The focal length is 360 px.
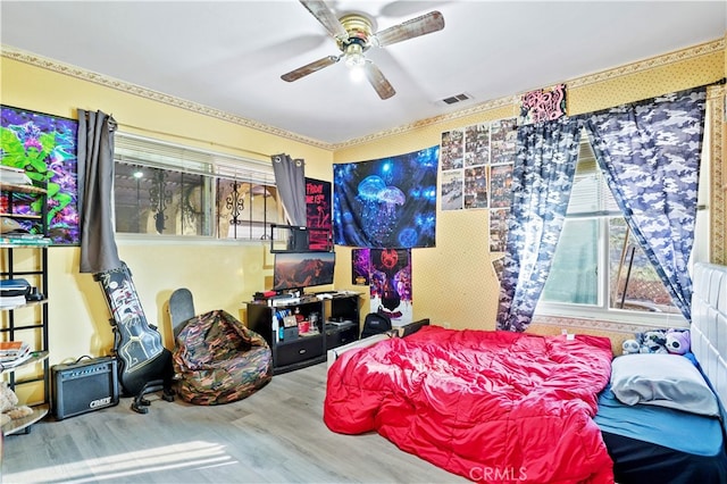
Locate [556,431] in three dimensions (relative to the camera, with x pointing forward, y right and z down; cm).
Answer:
(176, 93, 91)

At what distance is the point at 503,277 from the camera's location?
3277 millimetres

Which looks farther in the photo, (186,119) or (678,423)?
(186,119)

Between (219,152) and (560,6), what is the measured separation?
3087 millimetres

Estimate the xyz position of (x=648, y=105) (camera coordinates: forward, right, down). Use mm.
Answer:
(2682, 2092, -1006)

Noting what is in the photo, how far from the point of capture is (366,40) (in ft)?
7.29

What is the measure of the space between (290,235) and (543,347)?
2839mm

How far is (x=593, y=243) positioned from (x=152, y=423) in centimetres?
367

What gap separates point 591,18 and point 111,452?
3908mm

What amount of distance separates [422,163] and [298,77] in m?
1.83

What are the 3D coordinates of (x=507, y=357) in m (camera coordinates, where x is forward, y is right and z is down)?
(2.68, 1.05, 0.85)

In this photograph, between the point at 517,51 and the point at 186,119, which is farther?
the point at 186,119

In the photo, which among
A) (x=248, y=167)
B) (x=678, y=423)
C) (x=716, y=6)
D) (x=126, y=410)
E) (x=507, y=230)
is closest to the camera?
(x=678, y=423)

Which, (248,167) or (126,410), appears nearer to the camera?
(126,410)

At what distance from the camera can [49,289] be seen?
2715 mm

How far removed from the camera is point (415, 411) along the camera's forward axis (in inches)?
87.4

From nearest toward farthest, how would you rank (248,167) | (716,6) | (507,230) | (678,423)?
(678,423) → (716,6) → (507,230) → (248,167)

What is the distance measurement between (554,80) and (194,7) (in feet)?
8.91

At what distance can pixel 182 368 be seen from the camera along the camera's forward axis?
2.88m

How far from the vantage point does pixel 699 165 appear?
250cm

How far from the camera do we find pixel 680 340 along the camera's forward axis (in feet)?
8.12

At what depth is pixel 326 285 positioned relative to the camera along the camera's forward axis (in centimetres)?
467

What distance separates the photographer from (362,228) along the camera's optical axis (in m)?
4.41
